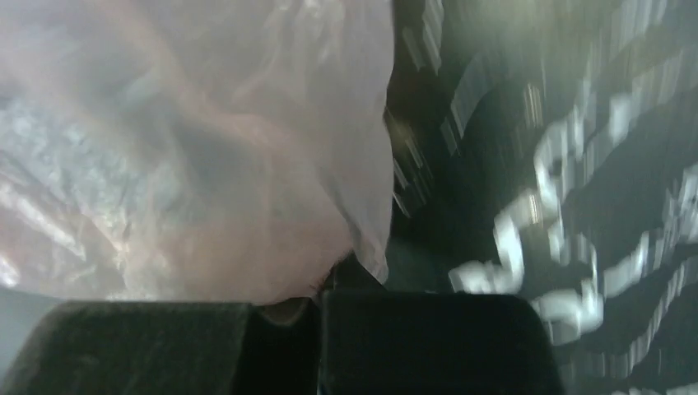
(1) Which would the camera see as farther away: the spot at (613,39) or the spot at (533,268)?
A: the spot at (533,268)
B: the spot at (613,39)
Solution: A
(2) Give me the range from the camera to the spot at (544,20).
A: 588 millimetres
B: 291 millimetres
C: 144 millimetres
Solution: C
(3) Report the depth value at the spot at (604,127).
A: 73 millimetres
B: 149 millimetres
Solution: B
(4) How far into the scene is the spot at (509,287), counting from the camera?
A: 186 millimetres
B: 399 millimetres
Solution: A
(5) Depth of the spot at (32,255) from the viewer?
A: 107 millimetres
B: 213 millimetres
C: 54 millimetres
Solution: B
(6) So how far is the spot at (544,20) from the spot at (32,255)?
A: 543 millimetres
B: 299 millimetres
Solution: B
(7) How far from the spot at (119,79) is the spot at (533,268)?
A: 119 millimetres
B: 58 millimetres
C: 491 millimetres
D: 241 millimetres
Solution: D
